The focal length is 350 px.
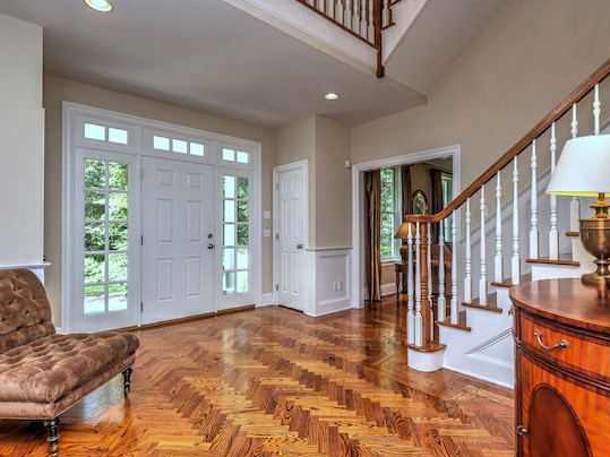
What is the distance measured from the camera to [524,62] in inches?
124

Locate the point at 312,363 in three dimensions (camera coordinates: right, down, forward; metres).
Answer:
(0.07, 1.08, 2.78)

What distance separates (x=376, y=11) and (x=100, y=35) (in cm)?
253

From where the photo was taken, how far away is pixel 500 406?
200cm

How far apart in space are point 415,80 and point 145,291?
379 centimetres

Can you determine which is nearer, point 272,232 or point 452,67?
point 452,67

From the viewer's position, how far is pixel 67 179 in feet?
11.5

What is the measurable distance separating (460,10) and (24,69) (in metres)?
3.68

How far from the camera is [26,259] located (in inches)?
102

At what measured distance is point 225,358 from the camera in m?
2.94

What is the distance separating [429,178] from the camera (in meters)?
6.55

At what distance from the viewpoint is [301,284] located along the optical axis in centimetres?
460

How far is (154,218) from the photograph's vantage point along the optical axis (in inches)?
158

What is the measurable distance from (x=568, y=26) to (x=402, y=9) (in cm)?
148

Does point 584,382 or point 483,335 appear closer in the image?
point 584,382

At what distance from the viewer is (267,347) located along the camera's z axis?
10.4 ft

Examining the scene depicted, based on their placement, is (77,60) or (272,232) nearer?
(77,60)

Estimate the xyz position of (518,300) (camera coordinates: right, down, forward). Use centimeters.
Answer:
(69, 23, 108)

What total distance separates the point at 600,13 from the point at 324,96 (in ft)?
8.23

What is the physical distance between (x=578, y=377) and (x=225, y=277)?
13.5ft

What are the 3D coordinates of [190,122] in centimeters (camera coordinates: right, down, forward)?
(-138, -129, 430)

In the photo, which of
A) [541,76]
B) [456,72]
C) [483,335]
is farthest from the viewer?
[456,72]

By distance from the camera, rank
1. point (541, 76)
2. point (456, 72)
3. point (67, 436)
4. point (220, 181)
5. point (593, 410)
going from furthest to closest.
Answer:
point (220, 181) > point (456, 72) > point (541, 76) > point (67, 436) > point (593, 410)
